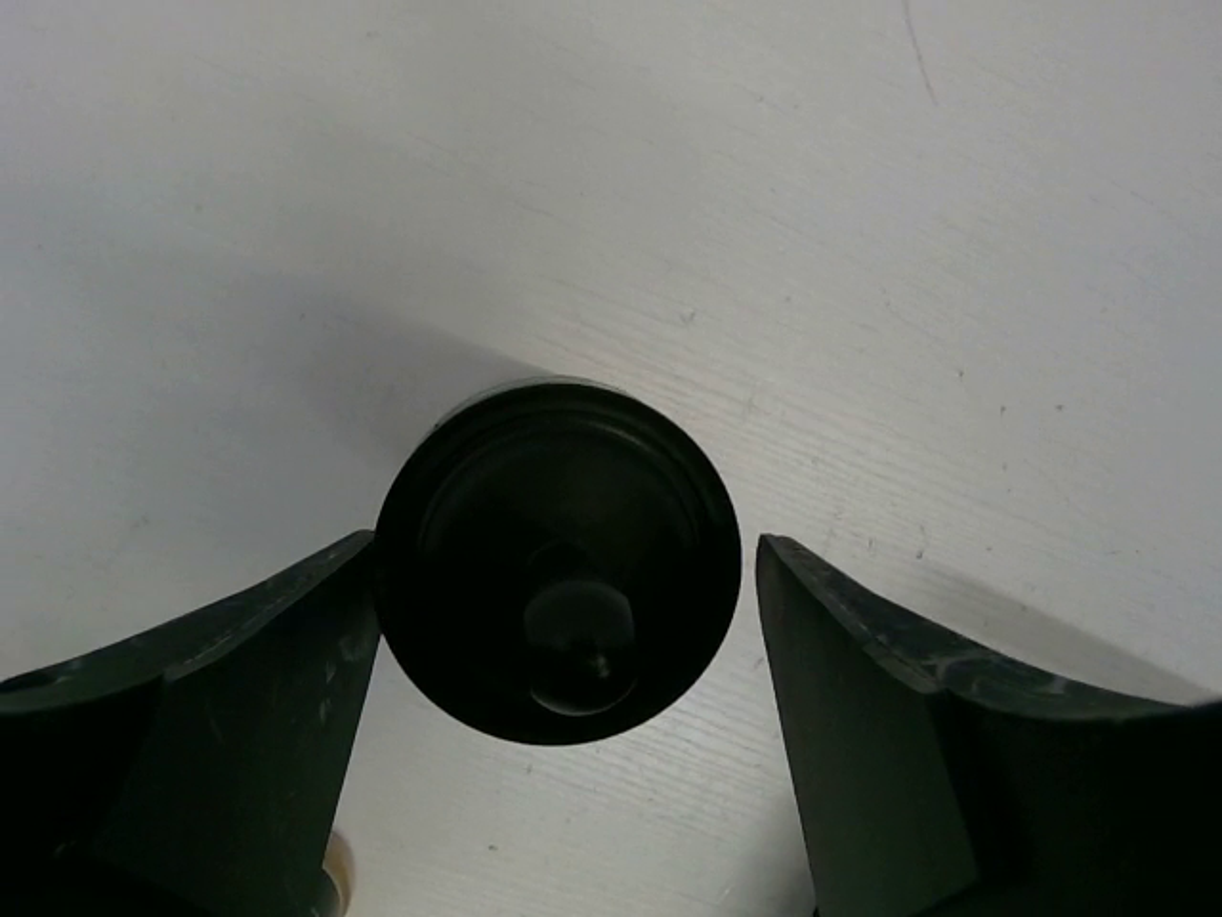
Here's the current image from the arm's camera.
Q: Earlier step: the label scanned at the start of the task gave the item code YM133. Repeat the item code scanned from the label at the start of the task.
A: The scanned item code was YM133.
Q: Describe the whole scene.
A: A round black object, seen from above, sits between two dark gripper fingers over a pale, scuffed surface. Soft shadows fall across the surface, and part of a tan-edged item shows near the bottom left.
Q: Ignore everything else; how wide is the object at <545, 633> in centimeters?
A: Close to 6.0 cm.
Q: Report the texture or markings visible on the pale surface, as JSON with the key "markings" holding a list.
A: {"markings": ["fine grain lines", "small dark specks", "scratches"]}
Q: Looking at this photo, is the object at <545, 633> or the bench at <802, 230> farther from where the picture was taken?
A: Probably the bench.
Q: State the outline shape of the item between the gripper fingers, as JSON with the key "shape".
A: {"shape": "circle"}
